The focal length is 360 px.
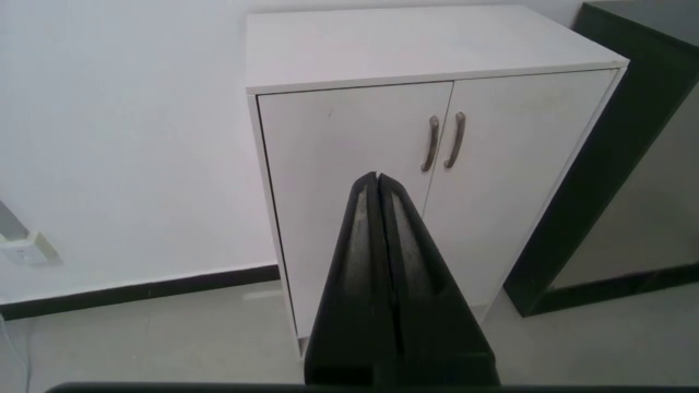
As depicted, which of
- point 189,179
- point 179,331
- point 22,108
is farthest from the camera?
point 179,331

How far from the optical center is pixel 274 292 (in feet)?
3.90

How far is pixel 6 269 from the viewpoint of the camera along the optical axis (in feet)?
3.13

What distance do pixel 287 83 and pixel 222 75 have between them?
33.5 cm

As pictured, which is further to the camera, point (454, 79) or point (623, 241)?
point (623, 241)

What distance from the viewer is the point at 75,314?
110.4cm

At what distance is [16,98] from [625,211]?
4.443 feet

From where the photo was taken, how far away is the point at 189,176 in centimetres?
87.1

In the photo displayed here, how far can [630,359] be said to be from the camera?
113.0 cm

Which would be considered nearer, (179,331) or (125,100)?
(125,100)

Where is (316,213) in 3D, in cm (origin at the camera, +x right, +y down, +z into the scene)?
(-6.2, 2.4, 64.6)

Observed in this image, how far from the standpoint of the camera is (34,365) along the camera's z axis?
1002 mm

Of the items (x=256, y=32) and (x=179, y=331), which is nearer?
(x=256, y=32)

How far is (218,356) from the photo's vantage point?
3.432 ft

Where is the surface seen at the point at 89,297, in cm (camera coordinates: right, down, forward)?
(-81.6, 30.3, 109.5)

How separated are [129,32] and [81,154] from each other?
31.5 cm

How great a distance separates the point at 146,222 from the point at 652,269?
1585 mm

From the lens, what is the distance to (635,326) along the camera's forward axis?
120.9 cm

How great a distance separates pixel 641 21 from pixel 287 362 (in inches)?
47.52

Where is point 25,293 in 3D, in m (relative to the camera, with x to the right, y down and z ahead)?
(-0.957, 0.274, 1.033)

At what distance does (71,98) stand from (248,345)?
0.78 m

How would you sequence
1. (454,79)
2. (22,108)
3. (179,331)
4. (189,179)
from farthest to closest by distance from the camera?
(179,331) → (189,179) → (22,108) → (454,79)

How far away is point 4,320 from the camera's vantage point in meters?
1.07
